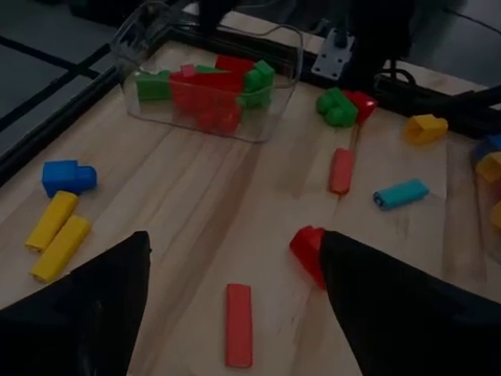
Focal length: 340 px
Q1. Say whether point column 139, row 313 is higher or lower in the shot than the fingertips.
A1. lower

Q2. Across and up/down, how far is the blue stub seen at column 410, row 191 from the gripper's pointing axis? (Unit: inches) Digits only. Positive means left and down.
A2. (-10.1, 3.9)

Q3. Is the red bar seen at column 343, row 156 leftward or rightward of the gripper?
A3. right

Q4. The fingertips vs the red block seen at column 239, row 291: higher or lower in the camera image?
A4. higher

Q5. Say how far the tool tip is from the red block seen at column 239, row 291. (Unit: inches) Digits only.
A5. 9.8

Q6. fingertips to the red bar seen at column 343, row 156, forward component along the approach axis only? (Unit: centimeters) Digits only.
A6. 37.3

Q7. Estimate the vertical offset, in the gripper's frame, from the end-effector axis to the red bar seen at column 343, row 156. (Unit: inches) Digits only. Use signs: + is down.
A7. 2.4

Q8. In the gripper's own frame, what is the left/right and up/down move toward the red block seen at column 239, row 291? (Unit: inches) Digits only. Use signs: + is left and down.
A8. (-0.8, 6.2)

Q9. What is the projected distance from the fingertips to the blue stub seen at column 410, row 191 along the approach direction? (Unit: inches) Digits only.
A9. 12.8

